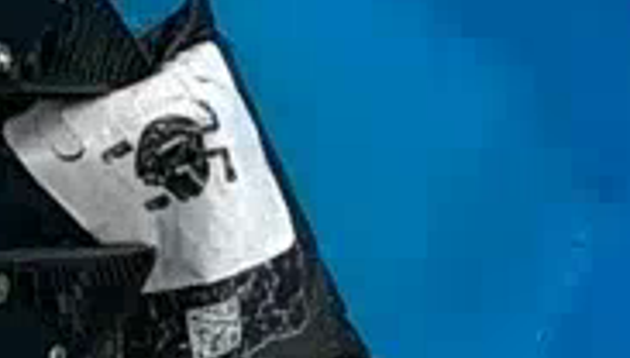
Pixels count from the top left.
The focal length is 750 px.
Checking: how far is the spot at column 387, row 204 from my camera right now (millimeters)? 241 millimeters
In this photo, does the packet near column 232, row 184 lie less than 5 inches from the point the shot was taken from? no
